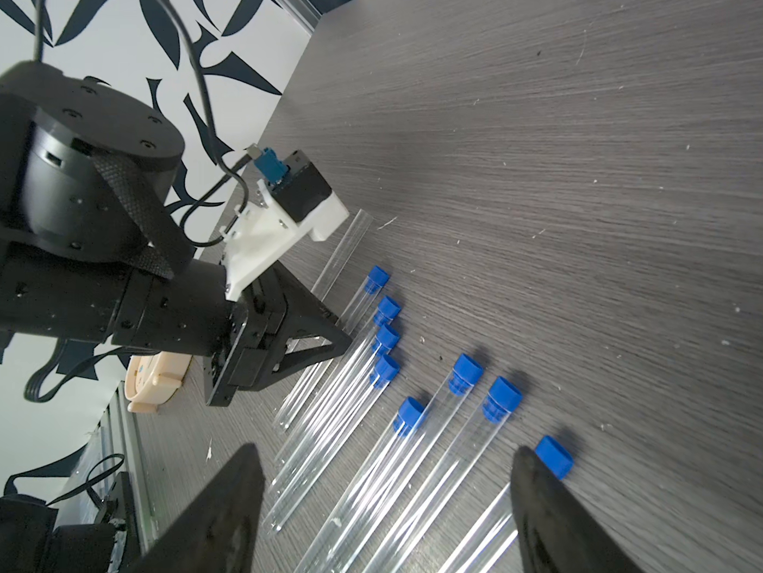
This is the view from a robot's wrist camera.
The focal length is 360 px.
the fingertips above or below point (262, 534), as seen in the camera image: above
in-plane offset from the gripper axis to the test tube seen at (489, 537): right 4.6 cm, down 11.7 cm
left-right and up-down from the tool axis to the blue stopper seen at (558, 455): right 7.5 cm, down 6.8 cm
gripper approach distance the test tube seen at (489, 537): 4.4 cm
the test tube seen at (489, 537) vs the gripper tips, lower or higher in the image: lower
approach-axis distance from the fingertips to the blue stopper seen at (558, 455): 5.2 cm
